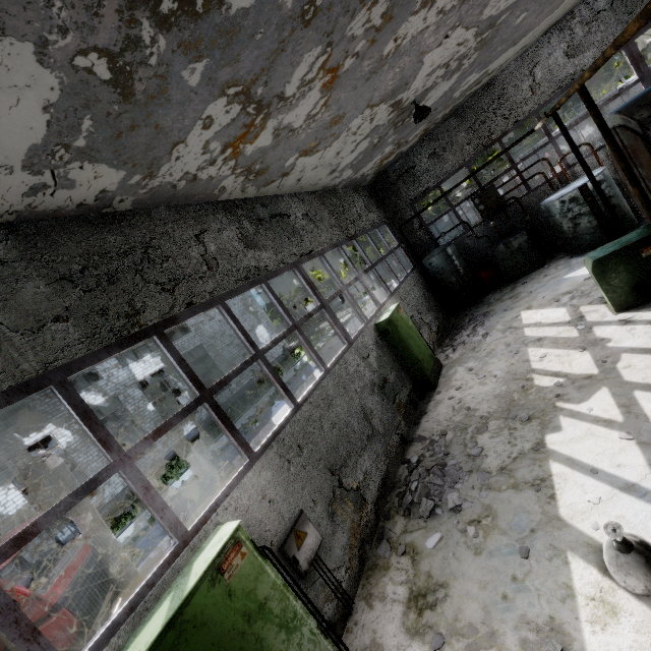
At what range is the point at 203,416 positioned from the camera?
2942 centimetres

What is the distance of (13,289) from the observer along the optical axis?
3.61 meters

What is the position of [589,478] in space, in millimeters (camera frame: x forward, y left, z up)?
(4383, -3554, -2061)

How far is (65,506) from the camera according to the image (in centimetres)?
317

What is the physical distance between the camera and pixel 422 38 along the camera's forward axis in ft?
20.0

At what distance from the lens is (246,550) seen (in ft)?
12.1

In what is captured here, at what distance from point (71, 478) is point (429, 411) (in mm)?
8676

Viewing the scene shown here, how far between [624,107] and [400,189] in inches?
362

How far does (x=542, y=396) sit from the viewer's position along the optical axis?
6336mm

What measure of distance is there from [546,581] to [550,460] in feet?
5.99

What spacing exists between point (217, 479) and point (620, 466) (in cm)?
1405

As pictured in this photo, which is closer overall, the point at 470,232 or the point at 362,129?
the point at 362,129

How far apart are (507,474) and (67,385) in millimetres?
6263

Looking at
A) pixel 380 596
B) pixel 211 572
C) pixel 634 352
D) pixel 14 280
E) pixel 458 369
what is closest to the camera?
pixel 211 572

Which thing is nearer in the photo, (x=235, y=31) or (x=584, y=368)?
(x=235, y=31)

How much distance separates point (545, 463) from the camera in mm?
4996

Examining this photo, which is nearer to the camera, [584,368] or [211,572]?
[211,572]

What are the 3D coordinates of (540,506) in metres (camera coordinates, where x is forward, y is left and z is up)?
(4.46, -2.95, -2.48)

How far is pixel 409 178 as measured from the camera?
47.0 ft

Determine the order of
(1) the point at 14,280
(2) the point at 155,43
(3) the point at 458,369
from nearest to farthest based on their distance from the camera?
(2) the point at 155,43 < (1) the point at 14,280 < (3) the point at 458,369

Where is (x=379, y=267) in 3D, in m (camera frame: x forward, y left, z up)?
(50.53, -8.45, 9.08)

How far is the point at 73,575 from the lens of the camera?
691 centimetres

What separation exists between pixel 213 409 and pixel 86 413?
4.98ft
